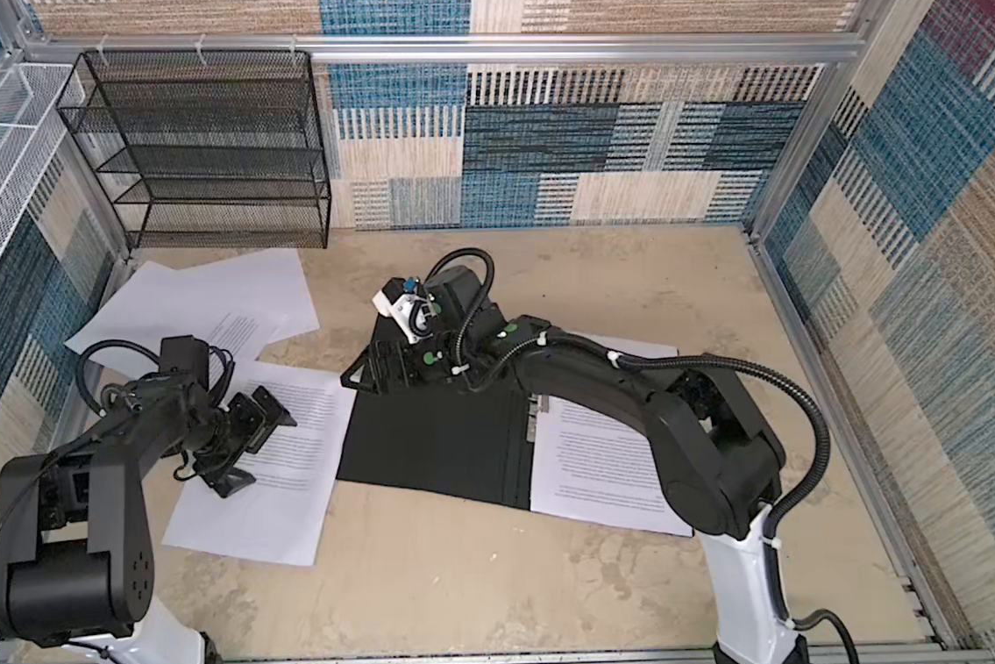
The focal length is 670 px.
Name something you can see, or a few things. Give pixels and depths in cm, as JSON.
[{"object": "black wire mesh shelf", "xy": [188, 149], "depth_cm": 112.1}]
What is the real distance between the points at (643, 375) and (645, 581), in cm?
39.9
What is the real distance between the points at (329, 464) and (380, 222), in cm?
49.5
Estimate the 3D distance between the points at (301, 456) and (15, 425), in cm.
40.3
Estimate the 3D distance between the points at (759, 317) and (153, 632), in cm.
99.9
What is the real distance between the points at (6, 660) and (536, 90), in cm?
105.8
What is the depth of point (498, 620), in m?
0.814
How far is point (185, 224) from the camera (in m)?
1.235
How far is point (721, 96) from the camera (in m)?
1.067
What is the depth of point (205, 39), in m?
0.948
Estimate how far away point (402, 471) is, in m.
0.936
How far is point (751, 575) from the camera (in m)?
0.587
